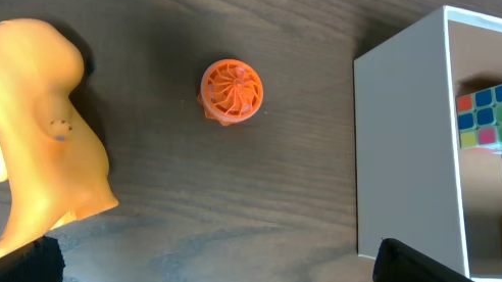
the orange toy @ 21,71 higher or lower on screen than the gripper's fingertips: higher
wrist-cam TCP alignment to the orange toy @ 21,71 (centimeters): left by 11, up by 2
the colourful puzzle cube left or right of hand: right
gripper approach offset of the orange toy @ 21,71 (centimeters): 12
